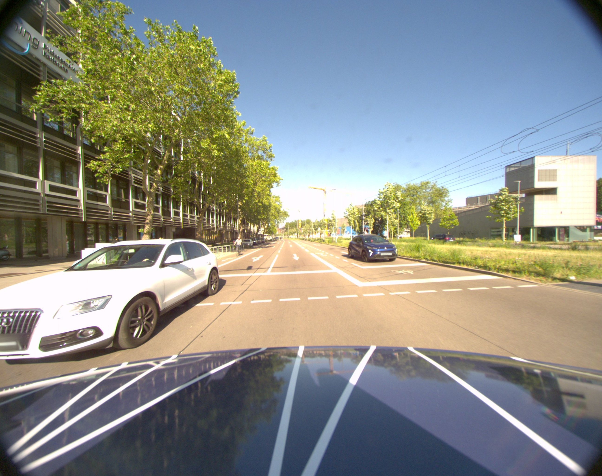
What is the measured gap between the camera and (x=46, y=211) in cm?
1316

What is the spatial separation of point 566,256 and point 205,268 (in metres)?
17.4

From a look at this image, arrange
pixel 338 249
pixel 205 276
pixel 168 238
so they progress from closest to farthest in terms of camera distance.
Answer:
pixel 205 276 → pixel 338 249 → pixel 168 238

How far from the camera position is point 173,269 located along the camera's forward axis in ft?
13.2

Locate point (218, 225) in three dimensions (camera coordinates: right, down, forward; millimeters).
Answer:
(-18659, -3386, 47199)

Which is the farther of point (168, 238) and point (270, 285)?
point (168, 238)

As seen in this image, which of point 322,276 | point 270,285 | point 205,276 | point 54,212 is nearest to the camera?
point 205,276

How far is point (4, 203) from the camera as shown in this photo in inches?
468

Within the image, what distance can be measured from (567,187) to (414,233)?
116 feet

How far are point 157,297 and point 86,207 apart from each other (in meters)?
18.6

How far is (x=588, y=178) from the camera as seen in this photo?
32.9 metres

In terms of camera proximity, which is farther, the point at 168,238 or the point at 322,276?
the point at 168,238

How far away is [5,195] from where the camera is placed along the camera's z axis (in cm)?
1127

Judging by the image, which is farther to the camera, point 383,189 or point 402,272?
point 383,189

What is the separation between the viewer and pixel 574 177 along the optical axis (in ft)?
108

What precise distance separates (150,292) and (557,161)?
174ft

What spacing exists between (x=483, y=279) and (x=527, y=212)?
133 ft

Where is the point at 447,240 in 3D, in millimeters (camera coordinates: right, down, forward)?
(17480, 26, 25454)

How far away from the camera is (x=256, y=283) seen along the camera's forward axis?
7.92 metres

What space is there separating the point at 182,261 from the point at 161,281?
170 centimetres

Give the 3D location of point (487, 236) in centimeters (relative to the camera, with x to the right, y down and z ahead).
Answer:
(3617, -83, 4126)

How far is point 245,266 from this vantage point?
1314 cm

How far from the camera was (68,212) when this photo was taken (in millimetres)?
14455
